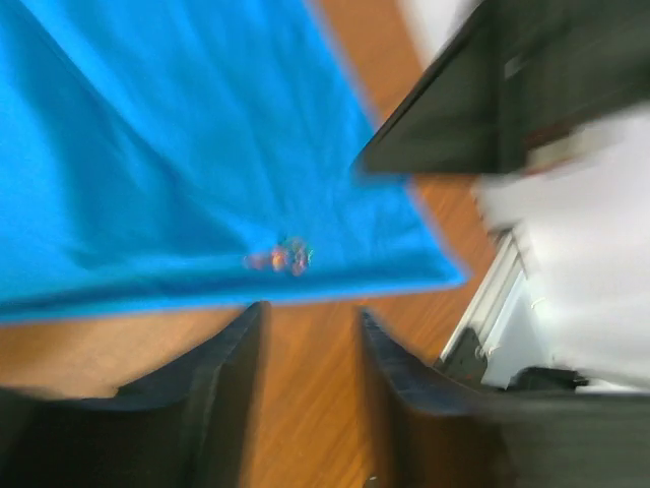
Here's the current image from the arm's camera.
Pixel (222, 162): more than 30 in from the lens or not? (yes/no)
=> No.
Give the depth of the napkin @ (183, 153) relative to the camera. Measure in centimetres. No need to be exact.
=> About 27 cm.
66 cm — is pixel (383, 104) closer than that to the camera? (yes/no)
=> Yes.
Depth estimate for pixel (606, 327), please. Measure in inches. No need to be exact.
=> About 24 in.
